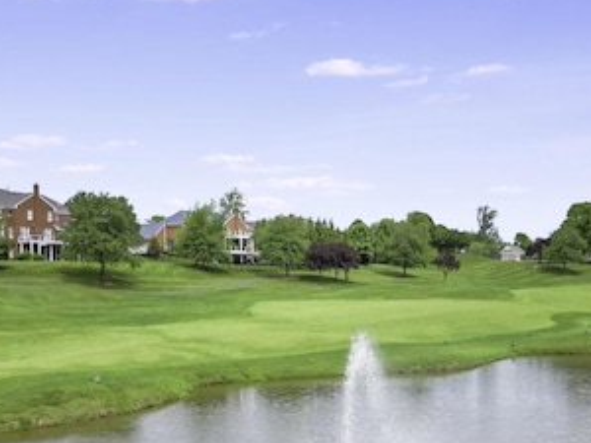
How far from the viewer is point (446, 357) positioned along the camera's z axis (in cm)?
7453

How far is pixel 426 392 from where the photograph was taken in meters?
61.7

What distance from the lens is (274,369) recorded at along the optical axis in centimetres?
6764

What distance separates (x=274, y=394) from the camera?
60.8 m

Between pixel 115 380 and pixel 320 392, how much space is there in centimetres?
1372

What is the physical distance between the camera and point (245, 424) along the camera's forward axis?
168 feet

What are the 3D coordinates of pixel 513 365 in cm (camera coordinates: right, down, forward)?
(1789, 1185, 7418)

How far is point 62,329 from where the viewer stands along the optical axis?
262ft

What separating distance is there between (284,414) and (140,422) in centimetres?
846

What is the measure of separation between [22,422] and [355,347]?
33.8m

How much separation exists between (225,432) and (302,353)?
24.5 meters

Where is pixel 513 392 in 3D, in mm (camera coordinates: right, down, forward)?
(14832, 11697, 61347)

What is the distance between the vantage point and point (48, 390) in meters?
53.8

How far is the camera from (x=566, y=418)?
5243cm

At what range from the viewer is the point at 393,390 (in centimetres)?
6292

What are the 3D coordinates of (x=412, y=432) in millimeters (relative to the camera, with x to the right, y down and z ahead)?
(6401, 11532, 49208)
